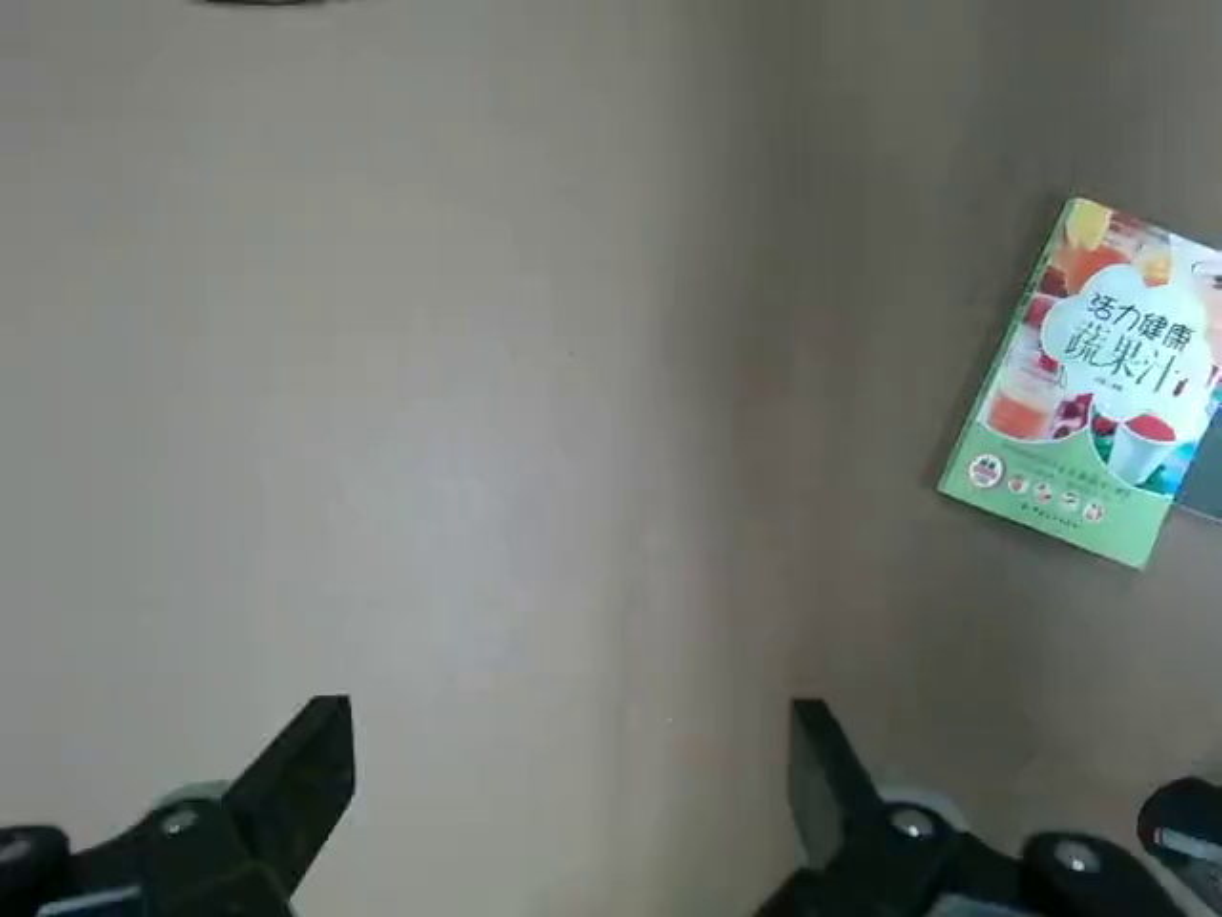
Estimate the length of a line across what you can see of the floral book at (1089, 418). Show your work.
Real size ≈ 23.8 cm
Edge pixels: (1039, 529), (1172, 235)
Size in the image = √((1172 − 1039)² + (529 − 235)²) = 323 px
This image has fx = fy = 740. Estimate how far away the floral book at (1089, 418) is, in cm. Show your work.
Distance = focal length × real size ÷ size in the image = 740 × 23.8 ÷ 323 = 54.5 cm
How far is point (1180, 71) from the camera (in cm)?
53.8
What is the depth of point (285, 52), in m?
0.526
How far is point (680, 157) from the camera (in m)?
0.542
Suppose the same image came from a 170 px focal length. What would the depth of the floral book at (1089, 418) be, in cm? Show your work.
Distance = focal length × real size ÷ size in the image = 170 × 23.8 ÷ 323 = 12.5 cm
